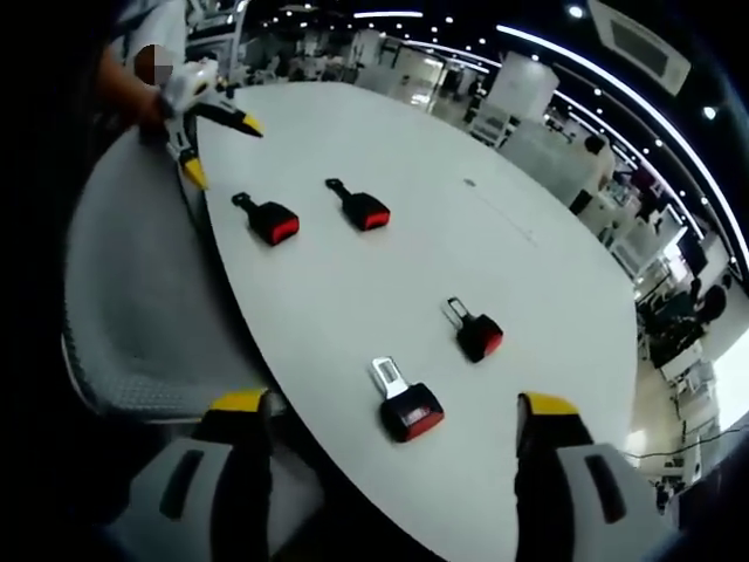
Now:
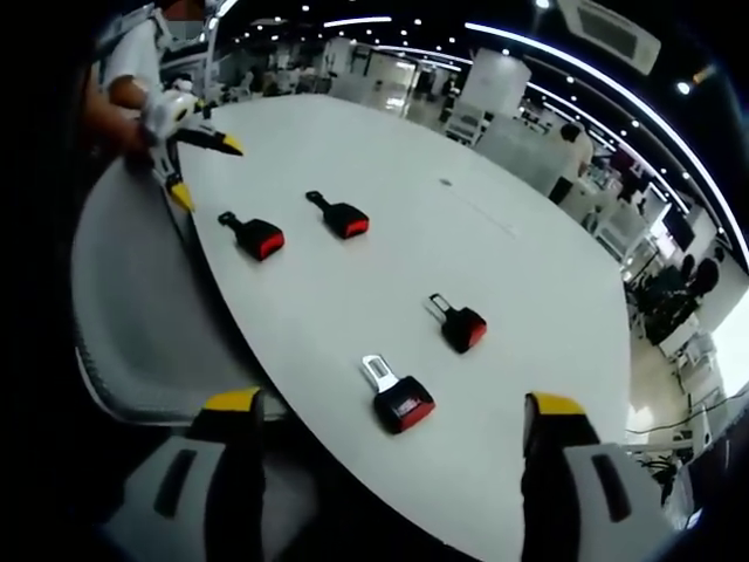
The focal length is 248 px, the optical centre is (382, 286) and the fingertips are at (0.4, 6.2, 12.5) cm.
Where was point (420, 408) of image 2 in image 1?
[429, 417]
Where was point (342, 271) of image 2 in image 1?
[358, 264]
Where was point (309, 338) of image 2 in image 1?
[318, 335]
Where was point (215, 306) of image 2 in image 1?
[222, 293]
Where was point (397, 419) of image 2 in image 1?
[404, 428]
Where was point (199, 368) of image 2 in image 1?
[201, 359]
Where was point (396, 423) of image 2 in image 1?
[402, 431]
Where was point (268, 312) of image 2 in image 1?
[277, 302]
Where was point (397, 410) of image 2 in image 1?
[405, 418]
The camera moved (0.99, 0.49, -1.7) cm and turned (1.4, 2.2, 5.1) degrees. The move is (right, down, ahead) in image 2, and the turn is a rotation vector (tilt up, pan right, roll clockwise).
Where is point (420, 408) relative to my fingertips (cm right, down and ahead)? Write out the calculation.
In image 1: (429, 417)
Lens distortion: too large to triangulate
Depth by eye ≈ 21.9 cm
Right of the camera ≈ 3.7 cm
Down from the camera ≈ 11.8 cm
Offset = (right, down, depth) - fingertips = (3.7, 11.8, 21.9) - (0.4, 6.2, 12.5) = (3.3, 5.6, 9.4) cm
Is that point where the fingertips would close? no
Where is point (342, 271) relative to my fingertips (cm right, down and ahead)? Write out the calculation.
In image 1: (358, 264)
Lens distortion: small
Corrected for the turn = (358, 264) rotated by (-1.4, -2.2, -5.1) degrees = (347, 273)
Parallax in x = 347 - 342 = 5 px, too small to triangulate
Depth by eye ≈ 34.3 cm
Right of the camera ≈ -5.7 cm
Down from the camera ≈ -2.2 cm
Offset = (right, down, depth) - fingertips = (-5.7, -2.2, 34.3) - (0.4, 6.2, 12.5) = (-6.1, -8.4, 21.8) cm
Is that point where the fingertips would close? no
